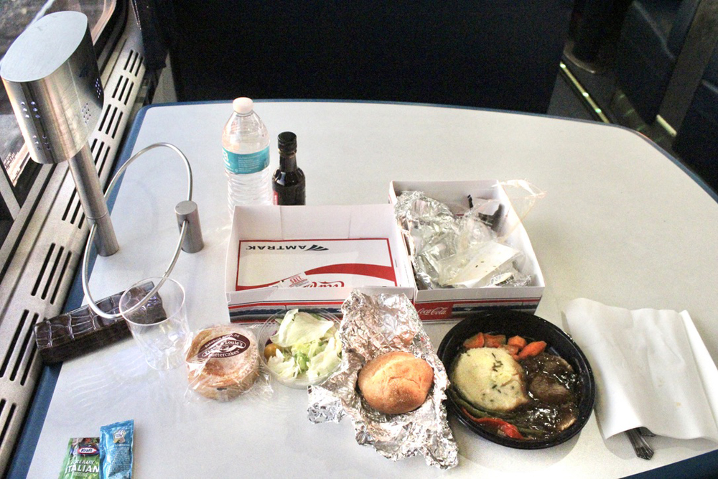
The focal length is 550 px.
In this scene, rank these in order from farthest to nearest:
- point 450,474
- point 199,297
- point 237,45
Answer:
point 237,45 → point 199,297 → point 450,474

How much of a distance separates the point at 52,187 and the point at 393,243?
744 millimetres

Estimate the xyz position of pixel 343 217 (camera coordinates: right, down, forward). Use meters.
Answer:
(-0.03, -0.04, 1.09)

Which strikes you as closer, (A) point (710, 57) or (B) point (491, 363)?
(B) point (491, 363)

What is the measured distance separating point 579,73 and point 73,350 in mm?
3040

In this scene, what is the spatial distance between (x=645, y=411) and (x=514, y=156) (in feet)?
2.41

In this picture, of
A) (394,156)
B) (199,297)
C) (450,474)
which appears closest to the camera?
(450,474)

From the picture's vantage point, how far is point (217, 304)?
3.34 ft

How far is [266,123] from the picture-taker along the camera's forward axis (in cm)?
145

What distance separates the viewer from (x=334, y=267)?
106cm

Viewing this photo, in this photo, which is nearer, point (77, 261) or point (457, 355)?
point (457, 355)

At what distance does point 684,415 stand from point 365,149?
89 cm

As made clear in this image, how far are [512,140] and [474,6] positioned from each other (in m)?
0.58

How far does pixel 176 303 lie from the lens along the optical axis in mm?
979

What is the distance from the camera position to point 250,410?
0.87 metres

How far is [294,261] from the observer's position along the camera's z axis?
3.52 ft

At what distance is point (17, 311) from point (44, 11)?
2.51 ft

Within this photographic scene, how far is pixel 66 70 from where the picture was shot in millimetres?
817

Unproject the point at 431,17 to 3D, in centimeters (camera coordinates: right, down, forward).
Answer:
(23, -72, 180)

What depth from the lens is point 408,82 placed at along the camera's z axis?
6.37ft

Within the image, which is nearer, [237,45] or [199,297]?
[199,297]

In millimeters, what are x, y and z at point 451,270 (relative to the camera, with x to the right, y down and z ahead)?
(169, 57, 1018)

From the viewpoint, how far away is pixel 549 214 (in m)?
1.26
